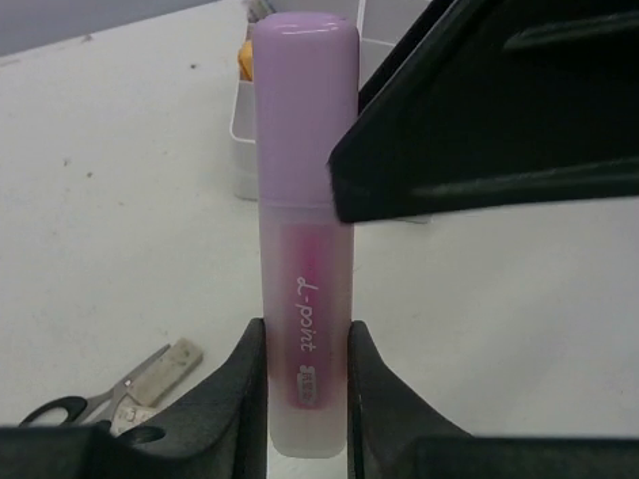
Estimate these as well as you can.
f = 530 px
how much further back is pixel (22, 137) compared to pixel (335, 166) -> 41.6 centimetres
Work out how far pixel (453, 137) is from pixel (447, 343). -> 35.3 centimetres
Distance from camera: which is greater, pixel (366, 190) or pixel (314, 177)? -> pixel (314, 177)
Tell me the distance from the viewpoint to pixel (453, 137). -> 8.3 centimetres
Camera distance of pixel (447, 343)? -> 41.2 centimetres
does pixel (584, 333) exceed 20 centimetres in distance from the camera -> yes
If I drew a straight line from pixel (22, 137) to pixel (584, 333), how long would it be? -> 53.4 centimetres
